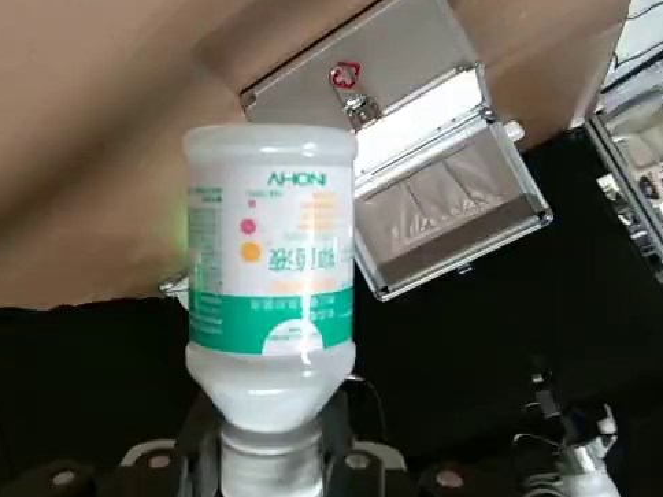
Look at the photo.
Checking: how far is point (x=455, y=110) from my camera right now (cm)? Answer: 66.2 cm
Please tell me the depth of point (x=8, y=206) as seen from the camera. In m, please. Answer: 0.613 m
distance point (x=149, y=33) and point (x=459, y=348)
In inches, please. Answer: 58.6 in
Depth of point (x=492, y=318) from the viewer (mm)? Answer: 1704 mm
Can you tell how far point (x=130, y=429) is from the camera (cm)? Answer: 110.8 cm
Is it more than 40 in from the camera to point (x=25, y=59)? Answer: no
